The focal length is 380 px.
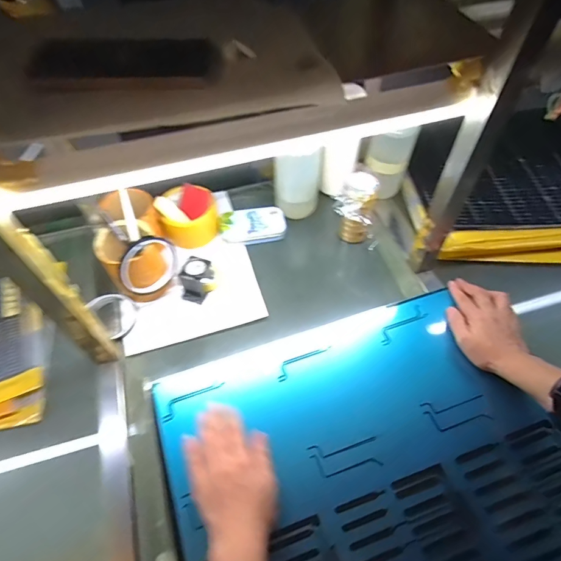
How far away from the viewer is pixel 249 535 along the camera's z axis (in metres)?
0.358

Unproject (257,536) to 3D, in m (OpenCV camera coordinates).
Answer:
(-0.023, 0.257, 0.360)

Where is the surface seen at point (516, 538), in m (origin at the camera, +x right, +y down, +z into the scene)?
(0.263, 0.288, 0.403)

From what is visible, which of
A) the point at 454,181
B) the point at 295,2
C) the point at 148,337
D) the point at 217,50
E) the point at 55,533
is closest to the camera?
the point at 217,50

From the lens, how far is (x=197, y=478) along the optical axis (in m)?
0.420

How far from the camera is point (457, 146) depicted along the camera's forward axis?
18.52 inches

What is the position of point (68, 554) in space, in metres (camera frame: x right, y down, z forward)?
(-0.370, 0.479, 0.621)

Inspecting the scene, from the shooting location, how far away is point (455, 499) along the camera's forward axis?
1.388 feet

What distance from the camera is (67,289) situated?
1.363 feet

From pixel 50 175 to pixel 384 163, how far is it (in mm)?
517

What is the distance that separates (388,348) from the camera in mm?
541

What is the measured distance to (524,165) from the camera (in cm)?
76.4

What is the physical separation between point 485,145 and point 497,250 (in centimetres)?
24.7

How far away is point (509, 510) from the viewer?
1.373ft

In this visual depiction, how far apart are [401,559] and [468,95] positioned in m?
0.509

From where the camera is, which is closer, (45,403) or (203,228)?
(45,403)

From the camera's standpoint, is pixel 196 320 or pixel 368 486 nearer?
pixel 368 486

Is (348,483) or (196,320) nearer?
(348,483)

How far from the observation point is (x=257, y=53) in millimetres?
380

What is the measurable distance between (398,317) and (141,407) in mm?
394

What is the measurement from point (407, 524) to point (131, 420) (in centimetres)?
35.9

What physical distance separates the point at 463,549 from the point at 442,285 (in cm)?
36.2

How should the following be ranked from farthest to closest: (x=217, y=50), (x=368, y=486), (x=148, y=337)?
(x=148, y=337), (x=368, y=486), (x=217, y=50)
